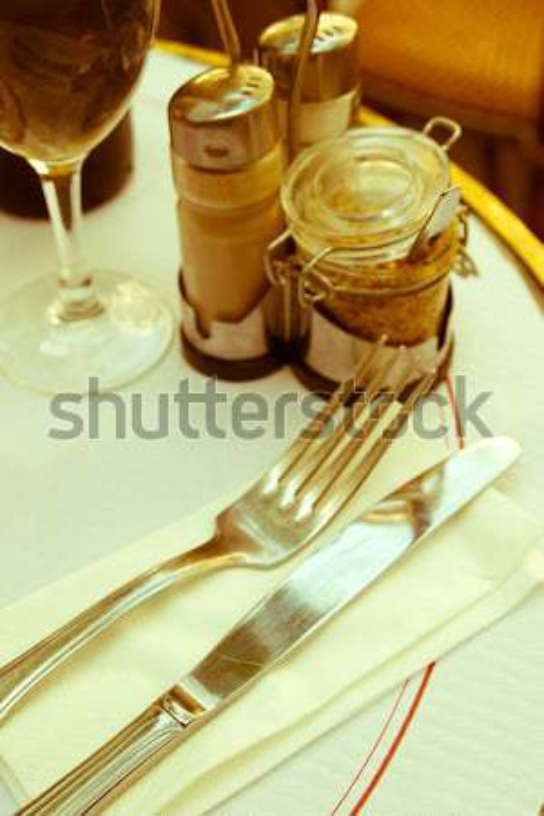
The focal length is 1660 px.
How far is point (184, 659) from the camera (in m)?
0.509
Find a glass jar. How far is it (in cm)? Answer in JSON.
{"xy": [372, 245], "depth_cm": 54.6}
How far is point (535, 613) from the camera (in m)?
0.520
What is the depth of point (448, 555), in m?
0.533
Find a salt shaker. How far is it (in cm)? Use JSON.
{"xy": [227, 214], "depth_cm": 56.4}
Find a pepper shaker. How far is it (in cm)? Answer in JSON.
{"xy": [320, 75], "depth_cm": 60.0}
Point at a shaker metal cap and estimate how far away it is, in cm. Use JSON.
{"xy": [225, 118], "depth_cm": 53.8}
